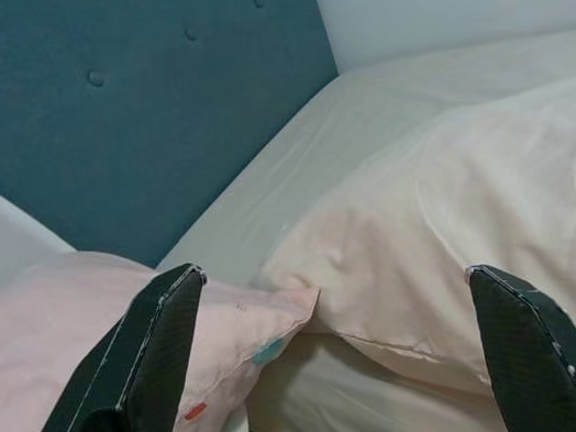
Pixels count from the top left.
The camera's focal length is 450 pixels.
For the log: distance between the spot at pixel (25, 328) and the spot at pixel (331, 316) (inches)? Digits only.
9.7
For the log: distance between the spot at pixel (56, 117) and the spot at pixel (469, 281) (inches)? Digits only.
26.0
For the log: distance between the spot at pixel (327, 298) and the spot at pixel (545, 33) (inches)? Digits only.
31.8
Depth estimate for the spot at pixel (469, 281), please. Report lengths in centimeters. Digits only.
11.4
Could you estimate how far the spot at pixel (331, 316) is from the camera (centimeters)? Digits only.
37.9
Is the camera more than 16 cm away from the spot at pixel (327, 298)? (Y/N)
Y
